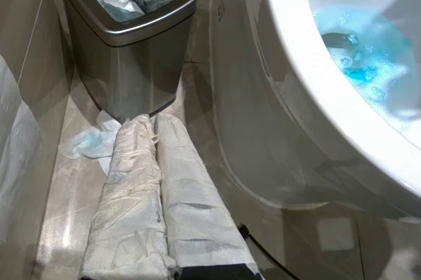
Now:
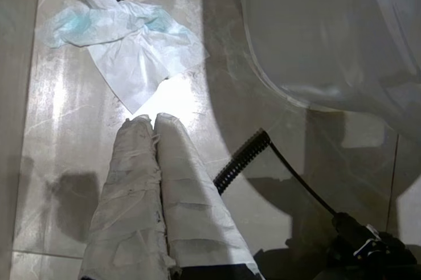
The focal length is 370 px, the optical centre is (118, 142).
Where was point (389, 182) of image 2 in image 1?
[360, 271]
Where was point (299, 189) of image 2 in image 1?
[281, 277]
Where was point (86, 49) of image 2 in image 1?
[97, 161]
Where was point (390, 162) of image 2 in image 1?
[357, 253]
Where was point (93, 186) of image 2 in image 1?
hidden
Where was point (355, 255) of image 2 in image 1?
out of view
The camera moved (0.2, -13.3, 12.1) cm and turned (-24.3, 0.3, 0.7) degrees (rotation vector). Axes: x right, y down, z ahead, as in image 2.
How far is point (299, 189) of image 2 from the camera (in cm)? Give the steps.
Same point in image 1: (281, 277)
Lens distortion: small
With the camera's turn undone = (281, 277) rotated by (24.3, -0.3, -0.7) degrees = (270, 113)
Shift in y = 113 - 189 = -76 px
Pixels from centre = 113 - 142 = -29 px
Depth = (focal length · move down - pixels from centre · move ahead) / shift = (370 · (-13.3) - (-29) · 12.1) / (-76) = (-4921 - (-350.9)) / (-76) = -4570.1 / (-76) = 60.1 cm
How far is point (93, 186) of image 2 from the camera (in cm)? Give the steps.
Same point in image 1: hidden, so can't triangulate
Depth ≈ 60.7 cm
